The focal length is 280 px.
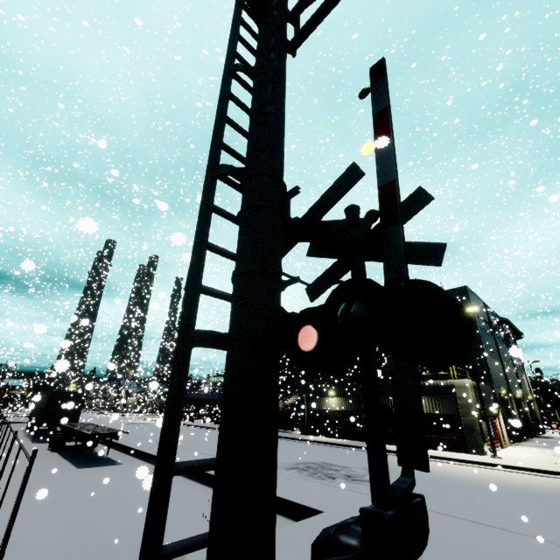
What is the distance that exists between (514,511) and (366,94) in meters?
13.2

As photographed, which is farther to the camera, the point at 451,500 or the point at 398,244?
the point at 451,500

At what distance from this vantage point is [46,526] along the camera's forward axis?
23.2 ft

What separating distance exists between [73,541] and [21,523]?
1962 millimetres

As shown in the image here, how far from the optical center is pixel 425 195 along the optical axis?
3.17m

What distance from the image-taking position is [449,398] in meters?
21.4

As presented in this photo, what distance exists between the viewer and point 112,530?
24.5 feet

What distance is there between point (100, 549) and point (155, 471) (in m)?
6.89

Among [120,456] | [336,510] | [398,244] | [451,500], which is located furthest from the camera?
[120,456]

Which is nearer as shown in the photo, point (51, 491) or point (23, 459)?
point (51, 491)

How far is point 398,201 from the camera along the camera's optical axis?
3260 mm

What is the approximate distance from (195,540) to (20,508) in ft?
33.9

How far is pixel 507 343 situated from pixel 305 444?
108 ft

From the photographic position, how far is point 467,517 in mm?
7723

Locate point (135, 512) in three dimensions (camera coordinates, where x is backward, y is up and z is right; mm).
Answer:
(-8922, -7402, -4614)

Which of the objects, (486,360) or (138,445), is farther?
(486,360)

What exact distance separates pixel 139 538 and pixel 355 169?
9.93 meters

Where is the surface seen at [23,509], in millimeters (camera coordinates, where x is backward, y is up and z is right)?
(-8031, -6588, -7366)

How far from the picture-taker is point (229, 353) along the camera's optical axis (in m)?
2.16

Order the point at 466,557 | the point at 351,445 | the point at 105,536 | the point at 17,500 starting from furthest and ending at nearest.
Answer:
the point at 351,445
the point at 105,536
the point at 466,557
the point at 17,500

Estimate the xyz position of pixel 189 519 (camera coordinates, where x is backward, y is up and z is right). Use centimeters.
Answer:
(-849, -726, -275)

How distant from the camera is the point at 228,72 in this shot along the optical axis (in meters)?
3.81

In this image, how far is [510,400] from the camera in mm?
30219
